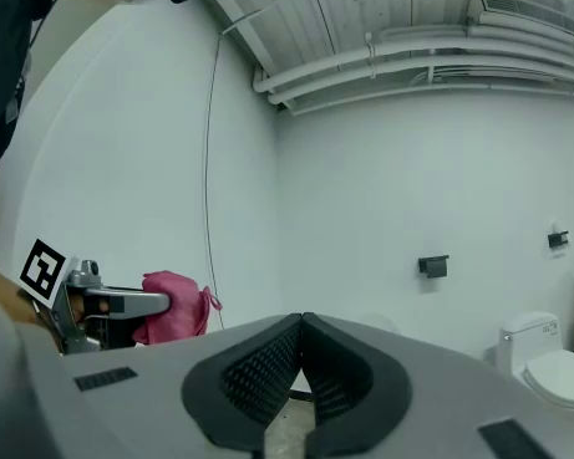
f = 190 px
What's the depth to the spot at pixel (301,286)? Roughly 1347 millimeters.
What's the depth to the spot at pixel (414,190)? Roughly 1107 millimeters.
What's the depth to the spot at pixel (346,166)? Roughly 1357 millimeters.
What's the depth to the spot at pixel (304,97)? Roughly 1641 millimeters.
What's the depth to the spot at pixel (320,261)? Roughly 1319 millimeters.
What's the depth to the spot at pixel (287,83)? Roughly 1514 millimeters.
